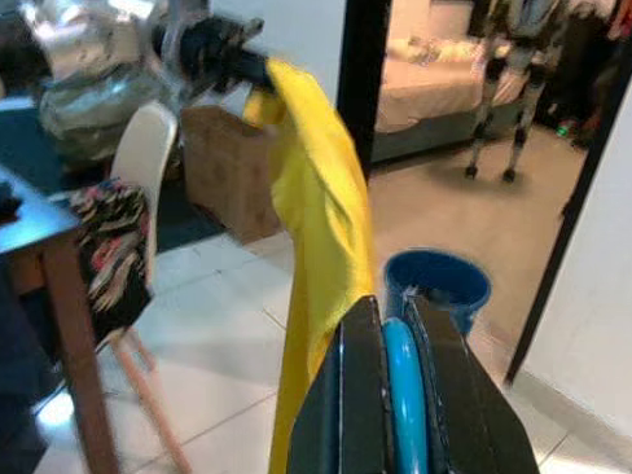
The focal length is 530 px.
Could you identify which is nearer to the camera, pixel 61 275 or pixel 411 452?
pixel 411 452

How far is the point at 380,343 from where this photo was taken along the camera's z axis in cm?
8.3

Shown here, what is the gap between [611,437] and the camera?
1192 millimetres

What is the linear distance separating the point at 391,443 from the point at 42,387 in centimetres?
71.3

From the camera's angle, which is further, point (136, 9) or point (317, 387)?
point (136, 9)

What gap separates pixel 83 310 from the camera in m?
0.772

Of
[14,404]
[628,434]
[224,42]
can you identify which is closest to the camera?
[224,42]

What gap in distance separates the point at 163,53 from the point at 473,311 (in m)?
0.979

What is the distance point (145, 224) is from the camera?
948mm

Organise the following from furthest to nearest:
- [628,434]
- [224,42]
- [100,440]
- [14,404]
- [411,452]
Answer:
1. [628,434]
2. [100,440]
3. [14,404]
4. [224,42]
5. [411,452]

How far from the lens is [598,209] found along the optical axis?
3.543 ft

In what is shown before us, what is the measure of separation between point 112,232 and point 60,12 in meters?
0.500

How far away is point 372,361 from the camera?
0.260 feet

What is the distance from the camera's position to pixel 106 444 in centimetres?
87.7

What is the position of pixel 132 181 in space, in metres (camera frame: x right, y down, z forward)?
(-0.338, -0.102, 0.991)

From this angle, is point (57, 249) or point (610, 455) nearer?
point (57, 249)

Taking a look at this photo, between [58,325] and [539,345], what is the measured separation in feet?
3.539

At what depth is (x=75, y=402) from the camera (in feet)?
2.693

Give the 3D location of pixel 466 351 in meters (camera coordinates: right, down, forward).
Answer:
(0.025, 0.019, 0.086)

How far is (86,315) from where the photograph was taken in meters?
0.779

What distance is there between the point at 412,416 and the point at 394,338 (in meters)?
0.015

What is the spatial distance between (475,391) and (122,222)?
3.052ft

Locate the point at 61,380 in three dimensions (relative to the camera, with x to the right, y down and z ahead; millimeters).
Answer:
(-377, 212, 797)
